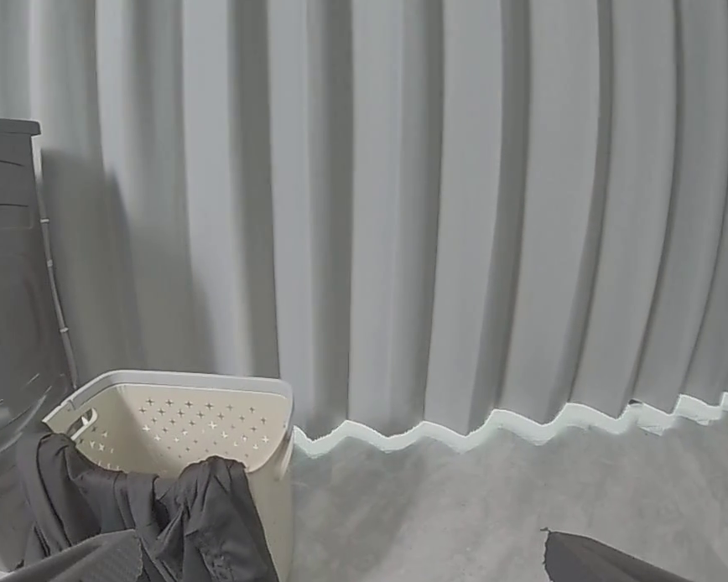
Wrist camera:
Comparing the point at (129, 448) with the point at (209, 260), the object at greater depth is the point at (209, 260).
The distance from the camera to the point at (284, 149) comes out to 37.3 in.
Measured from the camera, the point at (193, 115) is 36.7 in away.
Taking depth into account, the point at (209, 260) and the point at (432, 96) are 25.3 in apart.
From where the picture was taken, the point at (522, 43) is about 36.2 in away.
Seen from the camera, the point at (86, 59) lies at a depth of 34.0 in.
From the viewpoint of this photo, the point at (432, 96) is 36.6 in away.
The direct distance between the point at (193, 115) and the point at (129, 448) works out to 29.3 in.
